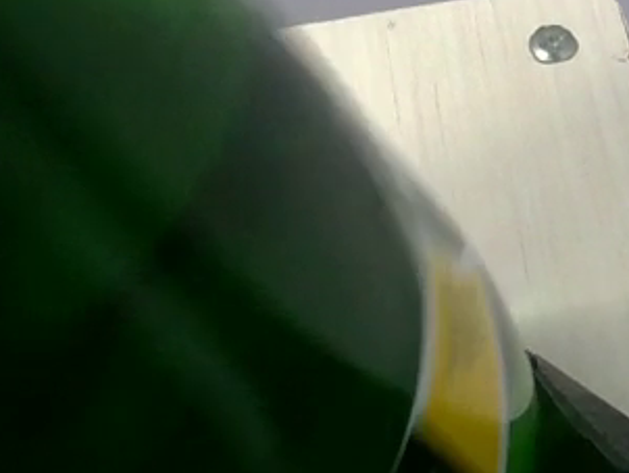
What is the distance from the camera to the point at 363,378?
0.327ft

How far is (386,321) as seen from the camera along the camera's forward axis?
0.104m

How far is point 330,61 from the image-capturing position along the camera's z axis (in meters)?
0.219

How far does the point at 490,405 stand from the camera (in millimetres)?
110

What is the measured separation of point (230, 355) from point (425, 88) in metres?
0.135

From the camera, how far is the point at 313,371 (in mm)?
96

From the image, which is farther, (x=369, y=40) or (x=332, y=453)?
(x=369, y=40)

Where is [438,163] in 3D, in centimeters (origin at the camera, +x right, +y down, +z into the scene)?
(3.0, -1.8, 20.1)

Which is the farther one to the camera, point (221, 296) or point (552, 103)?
point (552, 103)

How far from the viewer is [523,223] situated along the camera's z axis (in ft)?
0.626

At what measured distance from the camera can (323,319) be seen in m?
0.098

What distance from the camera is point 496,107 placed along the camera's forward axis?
0.205 metres

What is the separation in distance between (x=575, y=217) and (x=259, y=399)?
0.393 feet

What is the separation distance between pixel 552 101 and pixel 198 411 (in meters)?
0.144

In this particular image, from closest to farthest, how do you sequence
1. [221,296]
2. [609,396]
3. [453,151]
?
[221,296] < [609,396] < [453,151]

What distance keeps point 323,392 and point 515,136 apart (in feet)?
0.402

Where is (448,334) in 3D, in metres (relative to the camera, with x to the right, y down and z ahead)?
(0.018, 0.013, 0.110)

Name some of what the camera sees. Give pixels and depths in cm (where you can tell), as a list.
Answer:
- bottle (69, 294)
- board (569, 169): 19.5 cm
